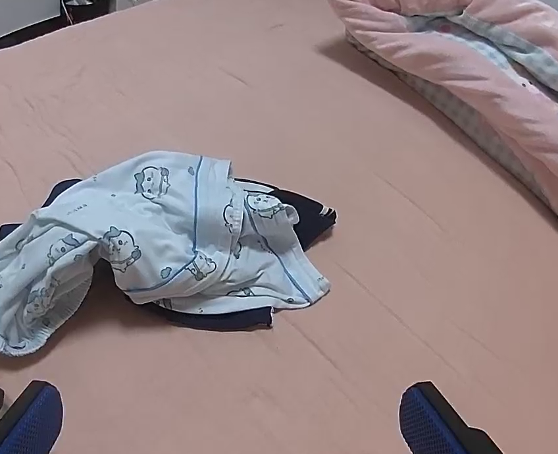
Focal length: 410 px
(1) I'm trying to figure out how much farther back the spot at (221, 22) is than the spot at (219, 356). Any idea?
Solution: Approx. 58.0 centimetres.
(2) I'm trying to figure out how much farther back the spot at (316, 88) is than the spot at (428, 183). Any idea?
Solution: Approx. 13.1 centimetres.
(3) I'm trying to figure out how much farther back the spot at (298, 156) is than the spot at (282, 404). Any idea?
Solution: Approx. 26.5 centimetres.
